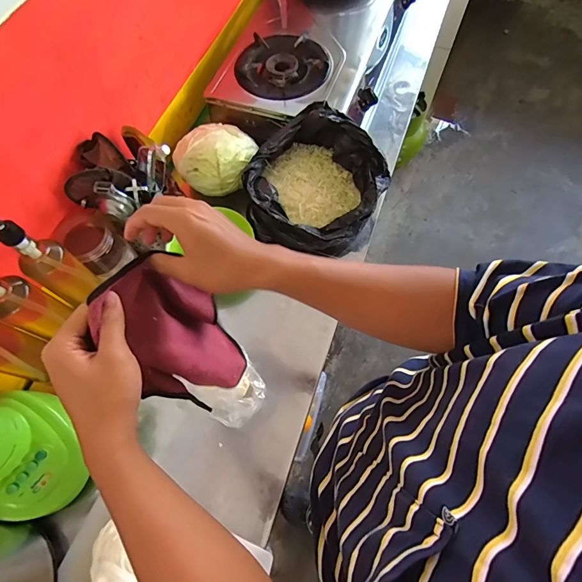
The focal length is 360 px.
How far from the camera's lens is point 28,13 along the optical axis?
0.491 meters

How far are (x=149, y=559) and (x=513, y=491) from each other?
26.8 centimetres

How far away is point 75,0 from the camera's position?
0.536m

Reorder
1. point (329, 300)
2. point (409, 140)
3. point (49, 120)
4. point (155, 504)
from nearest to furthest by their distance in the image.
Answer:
point (155, 504) → point (329, 300) → point (49, 120) → point (409, 140)

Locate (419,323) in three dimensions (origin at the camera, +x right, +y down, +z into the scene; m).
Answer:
(0.133, 0.033, 0.375)

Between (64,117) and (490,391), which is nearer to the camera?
(490,391)

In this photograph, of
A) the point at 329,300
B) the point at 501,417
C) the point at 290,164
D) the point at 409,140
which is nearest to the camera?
the point at 501,417

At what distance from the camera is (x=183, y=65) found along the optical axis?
83.4 cm

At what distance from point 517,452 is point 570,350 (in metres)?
0.081

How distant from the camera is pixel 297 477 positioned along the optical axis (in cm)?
127.1

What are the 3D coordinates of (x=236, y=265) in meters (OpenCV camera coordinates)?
(-0.054, -0.026, 0.363)

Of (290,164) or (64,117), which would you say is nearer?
(64,117)

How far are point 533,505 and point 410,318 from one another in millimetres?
201

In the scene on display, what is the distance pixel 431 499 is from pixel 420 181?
170.8 centimetres

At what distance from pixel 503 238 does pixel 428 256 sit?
1.074ft

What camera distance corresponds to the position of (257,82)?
2.710 feet

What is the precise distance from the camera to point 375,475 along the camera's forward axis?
33.1 centimetres

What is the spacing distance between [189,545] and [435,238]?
161.9 centimetres

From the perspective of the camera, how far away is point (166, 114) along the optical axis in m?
0.825

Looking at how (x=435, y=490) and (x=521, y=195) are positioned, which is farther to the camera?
(x=521, y=195)

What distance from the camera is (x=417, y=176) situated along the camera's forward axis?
1.741 meters

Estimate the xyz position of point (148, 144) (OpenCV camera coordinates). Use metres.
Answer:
(-0.263, -0.272, 0.670)

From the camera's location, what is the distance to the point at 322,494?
17.44 inches
